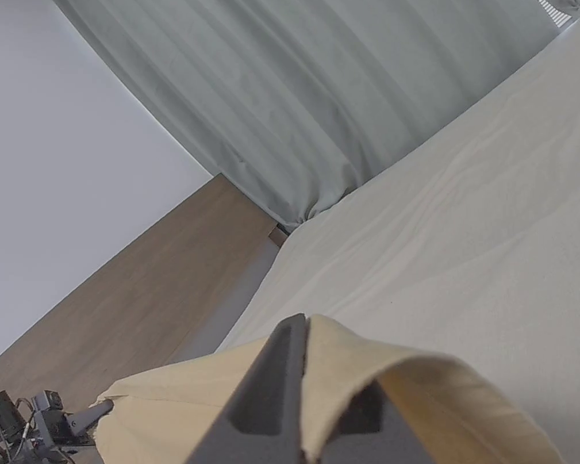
Report the depth value at the spot at (164, 211). Use a full sentence.
=> From the look of it, the spot at (164, 211) is 129.9 cm from the camera.
Would the spot at (124, 163) be more than 97 cm from the camera in this shot? Yes or no?
=> yes
The spot at (182, 113) is less than 200 cm from camera, true? Yes or no?
=> yes
Given the spot at (538, 123) and the spot at (353, 154), return the one closer to the camera. Use a full sentence.
=> Of the spot at (538, 123) and the spot at (353, 154), the shallower in depth is the spot at (538, 123).
Tell me if the spot at (113, 33) is beyond 200 cm from the camera. Yes or no?
=> no
Depth estimate for the spot at (77, 195), please. Use a full sentence.
=> In this image, the depth of the spot at (77, 195) is roughly 109.7 cm.
How distant is the spot at (182, 113) from the spot at (538, 123)? Use a full sentence.
=> The estimated distance from the spot at (182, 113) to the spot at (538, 123) is 142.0 cm.
The spot at (113, 33) from the spot at (353, 154), distance? Use a full sentence.
=> Between the spot at (113, 33) and the spot at (353, 154), the distance is 138.7 cm.
